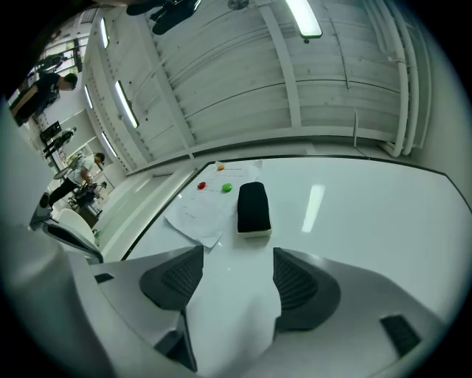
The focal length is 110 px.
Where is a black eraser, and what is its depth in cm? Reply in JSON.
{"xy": [252, 209], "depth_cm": 17.9}
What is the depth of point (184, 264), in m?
0.07
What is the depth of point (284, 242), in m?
0.15
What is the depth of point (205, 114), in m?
1.49
